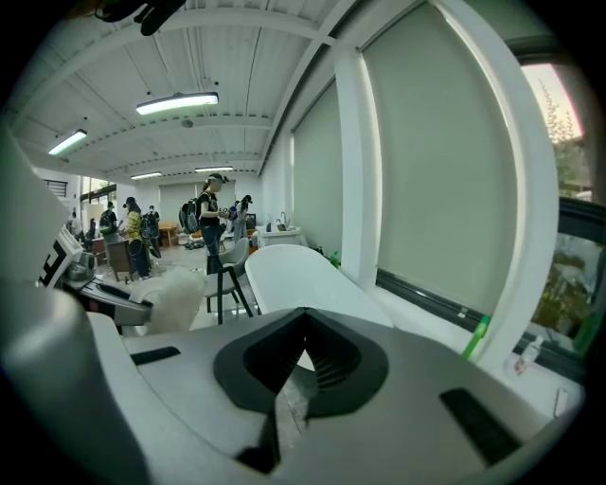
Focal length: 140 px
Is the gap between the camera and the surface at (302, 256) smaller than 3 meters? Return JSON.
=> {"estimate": true}
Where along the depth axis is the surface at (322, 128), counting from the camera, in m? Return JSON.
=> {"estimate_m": 1.390}
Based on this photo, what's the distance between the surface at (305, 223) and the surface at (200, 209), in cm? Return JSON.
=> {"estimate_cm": 145.1}
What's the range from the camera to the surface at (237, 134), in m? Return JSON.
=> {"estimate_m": 2.720}
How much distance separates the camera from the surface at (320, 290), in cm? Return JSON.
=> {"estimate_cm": 117.5}
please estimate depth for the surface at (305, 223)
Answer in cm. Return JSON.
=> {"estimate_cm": 204.2}
